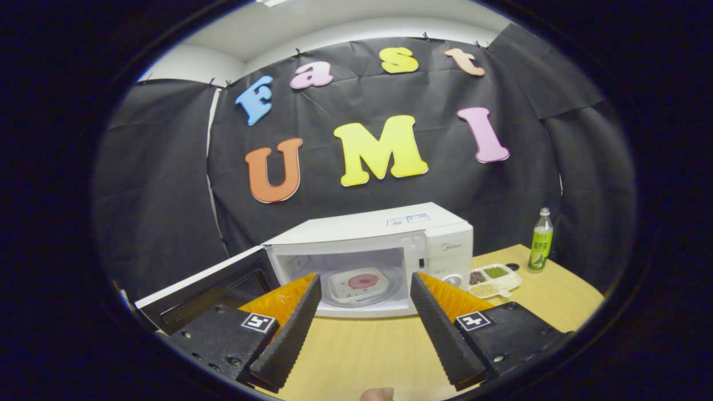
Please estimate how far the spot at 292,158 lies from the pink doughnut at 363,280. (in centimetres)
58.9 cm
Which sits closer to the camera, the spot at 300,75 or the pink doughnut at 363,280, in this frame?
the pink doughnut at 363,280
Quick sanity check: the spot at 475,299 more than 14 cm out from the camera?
no
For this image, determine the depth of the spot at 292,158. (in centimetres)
71.2 cm
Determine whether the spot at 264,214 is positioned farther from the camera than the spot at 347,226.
yes
